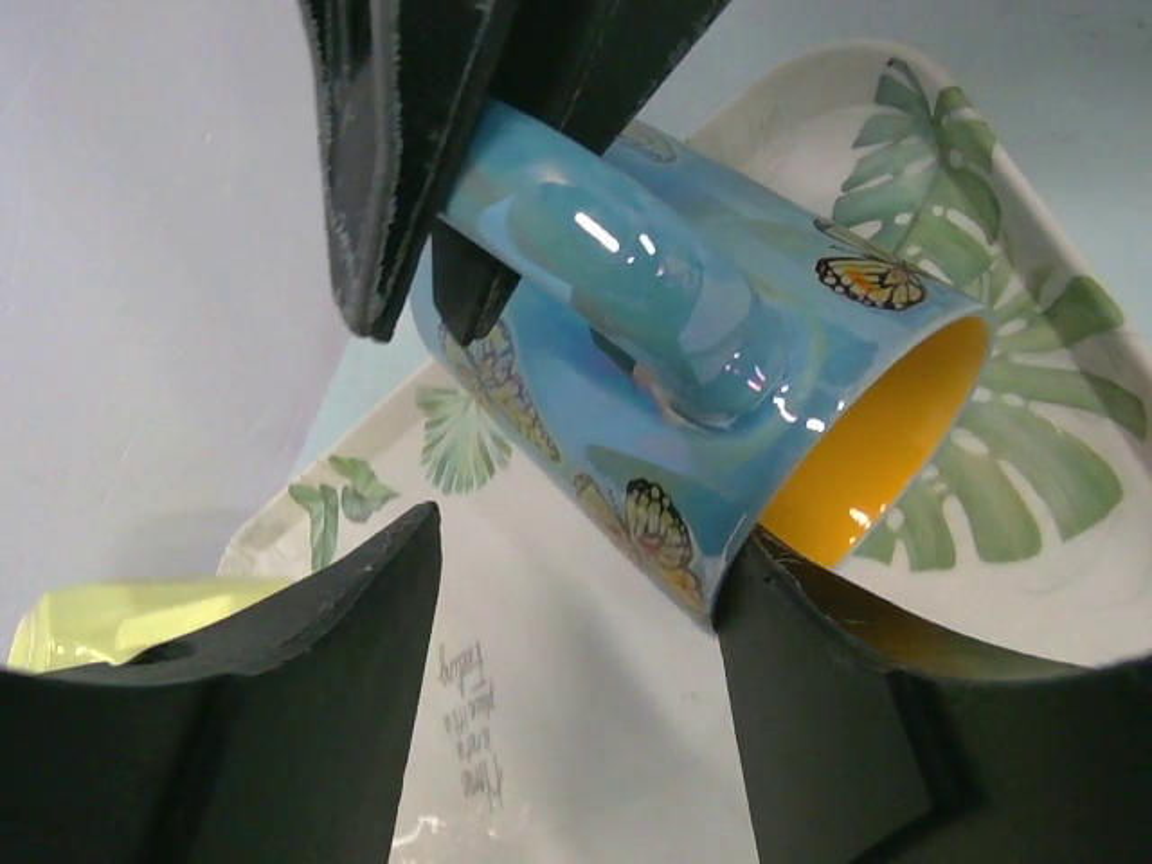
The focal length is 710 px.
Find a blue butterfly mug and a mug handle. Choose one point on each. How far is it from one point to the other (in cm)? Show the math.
Blue butterfly mug: pixel (713, 364), depth ≈ 9.9 cm
Mug handle: pixel (537, 198), depth ≈ 8.9 cm
Offset across the image ≈ 3.1 cm
Depth offset = 9.9 − 8.9 = 1.0 cm
Straight-line distance = √(offset across the image² + depth offset²) = √(3.1² + 1.0²) = 3.3 cm
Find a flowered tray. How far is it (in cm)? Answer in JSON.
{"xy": [573, 724], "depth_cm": 23.1}
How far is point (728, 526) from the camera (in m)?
0.109
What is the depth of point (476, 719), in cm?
26.2
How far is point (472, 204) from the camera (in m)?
0.094
